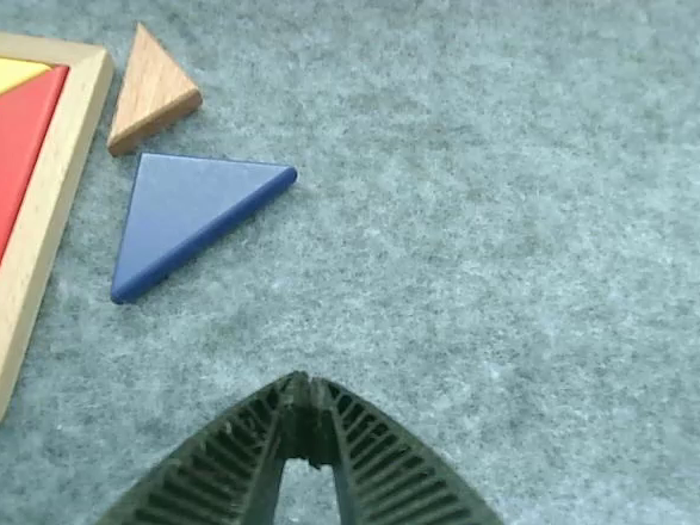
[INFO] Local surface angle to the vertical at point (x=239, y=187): 88 degrees
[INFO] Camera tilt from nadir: 22 degrees
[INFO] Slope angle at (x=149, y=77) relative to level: 1 degree
